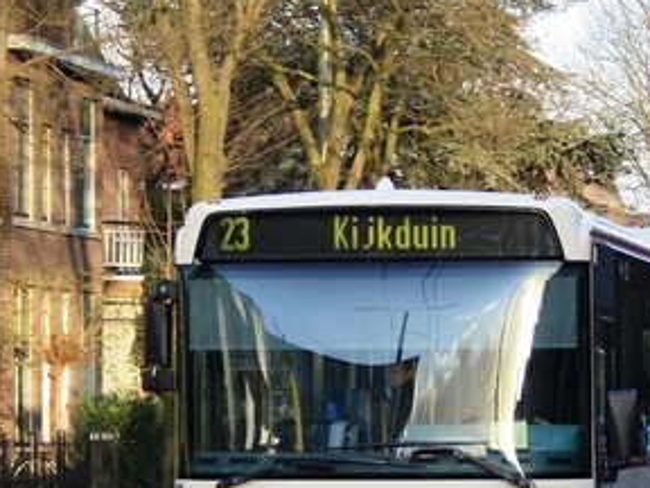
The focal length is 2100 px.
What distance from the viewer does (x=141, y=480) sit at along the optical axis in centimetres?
3483

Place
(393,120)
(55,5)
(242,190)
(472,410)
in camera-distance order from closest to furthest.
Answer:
(472,410), (55,5), (393,120), (242,190)

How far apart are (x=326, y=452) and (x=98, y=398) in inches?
911

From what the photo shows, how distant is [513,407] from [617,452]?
71 cm

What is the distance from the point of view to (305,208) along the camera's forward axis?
1291cm

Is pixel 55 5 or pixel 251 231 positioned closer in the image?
pixel 251 231

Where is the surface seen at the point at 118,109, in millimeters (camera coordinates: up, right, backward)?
(2663, -4097, -42123)

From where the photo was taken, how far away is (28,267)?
37.4m

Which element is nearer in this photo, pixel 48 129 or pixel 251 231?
pixel 251 231

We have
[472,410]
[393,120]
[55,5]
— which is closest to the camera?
[472,410]

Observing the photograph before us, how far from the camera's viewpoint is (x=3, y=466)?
28.7m

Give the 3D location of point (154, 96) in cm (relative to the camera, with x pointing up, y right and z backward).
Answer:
(288, -331, -4128)

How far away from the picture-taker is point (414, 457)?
488 inches

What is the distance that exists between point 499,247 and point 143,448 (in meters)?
22.7

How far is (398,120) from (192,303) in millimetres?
22483

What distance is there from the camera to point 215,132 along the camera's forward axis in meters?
27.3

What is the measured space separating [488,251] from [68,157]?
89.2 ft

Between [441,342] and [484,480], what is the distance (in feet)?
2.82

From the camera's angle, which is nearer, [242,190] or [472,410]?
[472,410]

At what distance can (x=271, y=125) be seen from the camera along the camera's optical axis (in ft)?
130

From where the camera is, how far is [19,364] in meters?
35.8

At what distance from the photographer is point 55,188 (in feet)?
128

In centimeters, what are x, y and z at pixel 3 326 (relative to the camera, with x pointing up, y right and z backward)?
(-137, -533, -3509)
